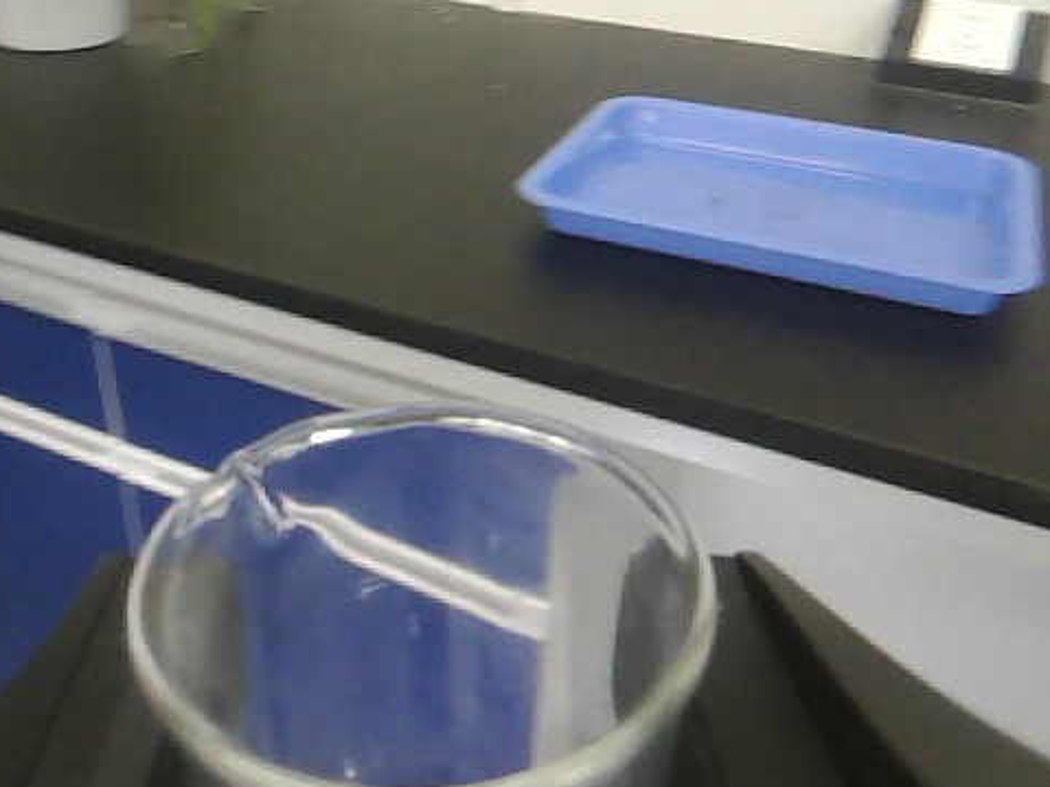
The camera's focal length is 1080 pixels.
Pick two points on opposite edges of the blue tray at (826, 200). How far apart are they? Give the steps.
Real size ≈ 33.2 cm
Opposite edges: (552, 146), (1042, 244)
Apparent size = √((1042 − 552)² + (244 − 146)²) = 500 px
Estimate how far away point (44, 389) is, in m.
0.909
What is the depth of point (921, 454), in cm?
55.2
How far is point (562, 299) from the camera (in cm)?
67.7
